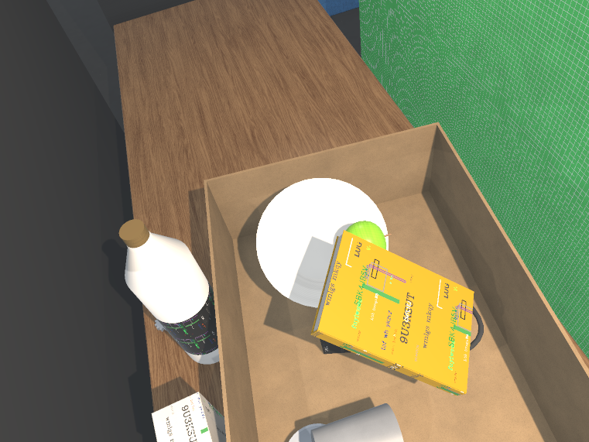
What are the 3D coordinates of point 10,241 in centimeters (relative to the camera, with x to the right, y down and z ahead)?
(-47.6, 3.4, 76.8)

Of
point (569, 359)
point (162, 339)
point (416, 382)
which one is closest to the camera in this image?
point (569, 359)

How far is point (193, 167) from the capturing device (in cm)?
103.5

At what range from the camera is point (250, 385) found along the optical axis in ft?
2.30

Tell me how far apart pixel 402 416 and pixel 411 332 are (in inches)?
7.20

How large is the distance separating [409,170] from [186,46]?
86.2 centimetres

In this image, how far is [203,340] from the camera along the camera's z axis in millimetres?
679

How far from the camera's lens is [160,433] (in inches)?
20.93

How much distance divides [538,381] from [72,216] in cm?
97.3

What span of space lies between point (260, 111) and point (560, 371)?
828mm

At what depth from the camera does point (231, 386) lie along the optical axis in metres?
0.58

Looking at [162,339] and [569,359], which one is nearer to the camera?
[569,359]

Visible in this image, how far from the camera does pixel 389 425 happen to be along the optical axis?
566 millimetres

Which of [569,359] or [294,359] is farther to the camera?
[294,359]

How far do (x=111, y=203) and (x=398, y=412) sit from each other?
41.53 inches

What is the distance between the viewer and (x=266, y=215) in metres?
0.72

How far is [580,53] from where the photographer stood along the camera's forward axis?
0.79m

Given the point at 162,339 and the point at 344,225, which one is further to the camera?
the point at 162,339

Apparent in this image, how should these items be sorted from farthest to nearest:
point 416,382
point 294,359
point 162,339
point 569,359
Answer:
point 162,339
point 294,359
point 416,382
point 569,359

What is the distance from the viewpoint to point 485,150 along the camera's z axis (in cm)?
120.2

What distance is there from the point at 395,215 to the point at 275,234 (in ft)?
0.88

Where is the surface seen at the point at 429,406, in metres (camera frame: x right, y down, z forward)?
(0.192, 0.263, 0.652)

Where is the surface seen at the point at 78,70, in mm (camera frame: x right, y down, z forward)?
(-709, -493, 1505)
